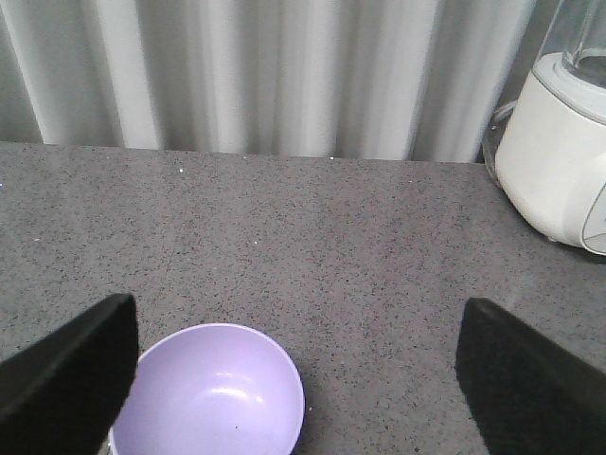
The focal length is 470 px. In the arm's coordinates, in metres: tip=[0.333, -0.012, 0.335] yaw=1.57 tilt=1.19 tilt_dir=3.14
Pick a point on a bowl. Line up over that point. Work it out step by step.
Bowl: pixel (213, 398)
Spot straight below the gripper: below the image
Offset right in the image ~ -0.059 m
Offset up in the image ~ 0.110 m
Image right, in the arm's axes = (cos(yaw), sin(yaw)) = (cos(1.57), sin(1.57)) = (0.001, 1.000)
Image up, in the arm's axes = (-sin(yaw), cos(yaw)) = (-1.000, 0.001)
Move = offset right * image right + offset up * image up = -0.059 * (0.001, 1.000) + 0.110 * (-1.000, 0.001) = (-0.110, -0.059) m
Target = tip + move = (0.333, -0.012) + (-0.110, -0.059) = (0.223, -0.071) m
Length of the move = sqrt((-0.110)**2 + (-0.059)**2) = 0.125 m
Lined up before the move (within 0.02 m)? 0.125 >= 0.02, so no
